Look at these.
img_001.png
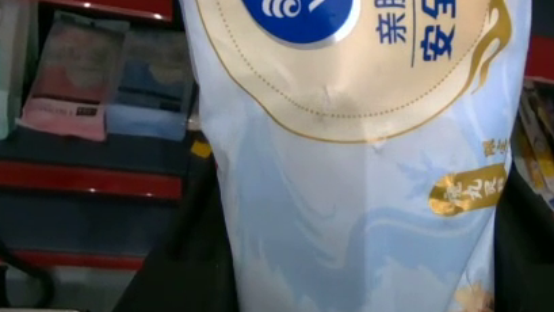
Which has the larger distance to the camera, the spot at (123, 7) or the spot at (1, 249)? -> the spot at (1, 249)
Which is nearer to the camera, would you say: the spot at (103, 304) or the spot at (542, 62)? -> the spot at (542, 62)
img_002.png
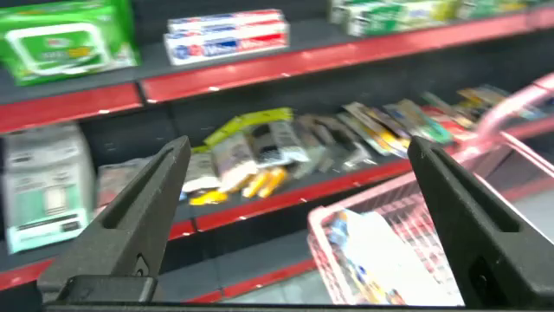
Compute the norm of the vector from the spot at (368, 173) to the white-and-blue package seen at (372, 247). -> approx. 415 millimetres
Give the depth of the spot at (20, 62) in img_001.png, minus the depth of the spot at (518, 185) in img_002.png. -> -583 millimetres
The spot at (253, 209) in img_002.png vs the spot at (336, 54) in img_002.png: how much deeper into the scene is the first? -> approx. 258 millimetres
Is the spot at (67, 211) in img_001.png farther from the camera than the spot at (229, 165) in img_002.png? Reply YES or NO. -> YES
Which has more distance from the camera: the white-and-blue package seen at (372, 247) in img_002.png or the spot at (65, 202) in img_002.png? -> the spot at (65, 202) in img_002.png
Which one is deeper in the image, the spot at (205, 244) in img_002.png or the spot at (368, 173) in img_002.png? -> the spot at (205, 244) in img_002.png
